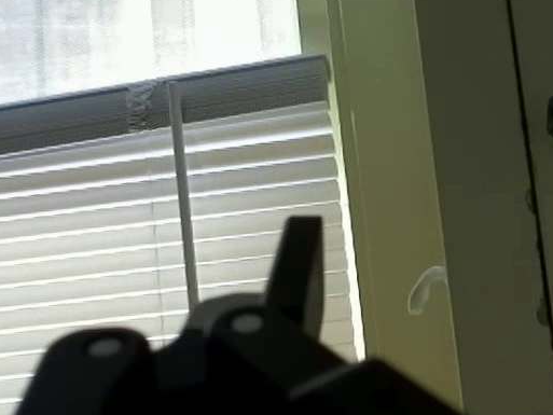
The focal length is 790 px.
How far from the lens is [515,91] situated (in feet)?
1.203

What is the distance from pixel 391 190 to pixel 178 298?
0.222 meters

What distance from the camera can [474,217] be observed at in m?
0.367

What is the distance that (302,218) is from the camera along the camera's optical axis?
15.4 centimetres

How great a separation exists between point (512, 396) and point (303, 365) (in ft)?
0.936

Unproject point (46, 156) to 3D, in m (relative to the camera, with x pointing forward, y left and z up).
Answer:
(0.770, 0.211, 0.048)

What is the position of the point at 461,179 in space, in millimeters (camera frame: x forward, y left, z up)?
(369, -88, 13)

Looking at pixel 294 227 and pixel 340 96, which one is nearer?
pixel 294 227

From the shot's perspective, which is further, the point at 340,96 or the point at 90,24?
the point at 90,24

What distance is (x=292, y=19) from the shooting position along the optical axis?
0.783 metres

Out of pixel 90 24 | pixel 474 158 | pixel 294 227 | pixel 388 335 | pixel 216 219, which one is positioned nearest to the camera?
pixel 294 227

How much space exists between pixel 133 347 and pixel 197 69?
71.4cm

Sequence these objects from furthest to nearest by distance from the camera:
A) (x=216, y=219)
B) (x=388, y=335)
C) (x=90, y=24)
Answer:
1. (x=90, y=24)
2. (x=216, y=219)
3. (x=388, y=335)

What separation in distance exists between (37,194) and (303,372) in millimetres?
711

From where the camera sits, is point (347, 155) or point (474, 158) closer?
point (474, 158)

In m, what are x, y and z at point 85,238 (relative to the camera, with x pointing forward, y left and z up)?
(0.767, 0.174, -0.028)

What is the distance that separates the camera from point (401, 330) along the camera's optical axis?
66.8cm

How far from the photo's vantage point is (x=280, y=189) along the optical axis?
0.727 meters

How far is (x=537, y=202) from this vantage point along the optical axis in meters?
0.364

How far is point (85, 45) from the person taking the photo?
32.90 inches

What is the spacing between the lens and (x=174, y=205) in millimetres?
744

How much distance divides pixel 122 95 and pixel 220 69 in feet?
0.306

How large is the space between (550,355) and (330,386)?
29.4 cm
